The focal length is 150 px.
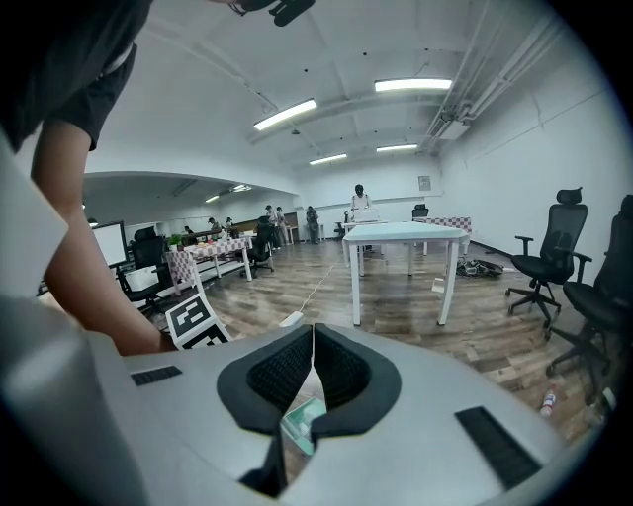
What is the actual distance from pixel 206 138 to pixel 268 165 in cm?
211.0

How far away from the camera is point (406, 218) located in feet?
15.86

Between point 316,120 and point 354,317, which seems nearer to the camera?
point 354,317

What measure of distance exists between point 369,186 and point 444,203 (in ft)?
8.98

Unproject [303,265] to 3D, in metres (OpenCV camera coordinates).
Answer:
(-0.249, 0.317, 3.030)

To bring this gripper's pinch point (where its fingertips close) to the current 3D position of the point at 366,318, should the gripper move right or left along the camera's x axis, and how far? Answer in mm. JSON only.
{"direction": "right", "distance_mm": 455}

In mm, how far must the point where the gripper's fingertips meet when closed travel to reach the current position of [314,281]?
2099

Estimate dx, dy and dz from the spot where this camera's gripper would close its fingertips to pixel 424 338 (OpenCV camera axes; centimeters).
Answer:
(79.1, 58.3, 72.6)

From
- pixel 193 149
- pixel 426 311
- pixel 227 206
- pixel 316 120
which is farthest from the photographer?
pixel 227 206

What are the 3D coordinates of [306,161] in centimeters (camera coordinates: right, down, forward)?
(-33.9, -328.1, 505.5)

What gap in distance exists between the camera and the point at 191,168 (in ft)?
7.01

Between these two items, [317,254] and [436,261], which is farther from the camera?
[317,254]

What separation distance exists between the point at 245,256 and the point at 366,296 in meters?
1.95

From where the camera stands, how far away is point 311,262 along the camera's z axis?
3.19 metres

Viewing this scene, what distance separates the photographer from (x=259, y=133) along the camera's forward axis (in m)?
3.22

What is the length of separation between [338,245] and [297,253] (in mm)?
1360

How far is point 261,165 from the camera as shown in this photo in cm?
395.2

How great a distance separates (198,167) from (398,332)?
3.92m

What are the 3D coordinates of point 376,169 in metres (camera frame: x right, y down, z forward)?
(2.193, -2.894, 4.764)

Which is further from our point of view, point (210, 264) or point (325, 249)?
point (325, 249)

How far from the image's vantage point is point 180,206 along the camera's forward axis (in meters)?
4.85

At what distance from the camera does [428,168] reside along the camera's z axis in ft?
13.41

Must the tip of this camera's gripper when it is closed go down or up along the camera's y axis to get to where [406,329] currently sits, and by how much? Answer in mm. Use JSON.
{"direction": "down", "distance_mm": 567}

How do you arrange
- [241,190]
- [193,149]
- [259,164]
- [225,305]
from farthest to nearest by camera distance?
[241,190], [259,164], [193,149], [225,305]

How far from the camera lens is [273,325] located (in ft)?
4.07

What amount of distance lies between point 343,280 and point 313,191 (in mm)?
4582

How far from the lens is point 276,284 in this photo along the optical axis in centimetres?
220.2
